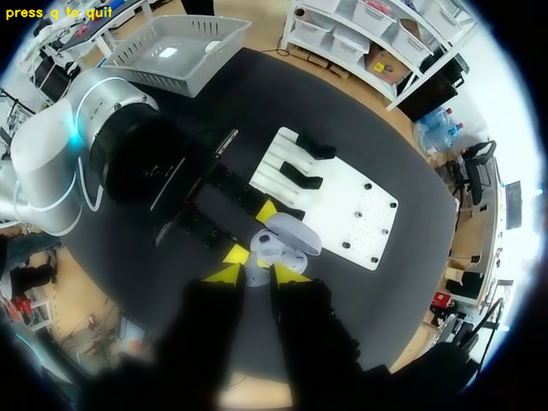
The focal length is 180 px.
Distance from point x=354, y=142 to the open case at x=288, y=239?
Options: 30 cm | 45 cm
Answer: 30 cm
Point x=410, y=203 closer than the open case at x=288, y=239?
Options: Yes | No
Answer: No
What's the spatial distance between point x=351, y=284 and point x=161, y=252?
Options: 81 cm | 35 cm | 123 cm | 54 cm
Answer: 35 cm
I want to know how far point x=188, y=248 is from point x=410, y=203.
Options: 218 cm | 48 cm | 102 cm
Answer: 48 cm
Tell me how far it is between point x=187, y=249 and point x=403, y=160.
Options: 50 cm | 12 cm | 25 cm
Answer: 50 cm
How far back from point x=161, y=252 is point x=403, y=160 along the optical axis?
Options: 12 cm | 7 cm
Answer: 7 cm
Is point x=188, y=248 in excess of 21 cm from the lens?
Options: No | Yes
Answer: Yes
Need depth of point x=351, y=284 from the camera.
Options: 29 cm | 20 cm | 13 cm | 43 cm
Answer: 29 cm
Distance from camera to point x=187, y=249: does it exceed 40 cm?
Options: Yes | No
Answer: No
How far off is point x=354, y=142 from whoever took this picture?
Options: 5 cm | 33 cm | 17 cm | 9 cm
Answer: 33 cm
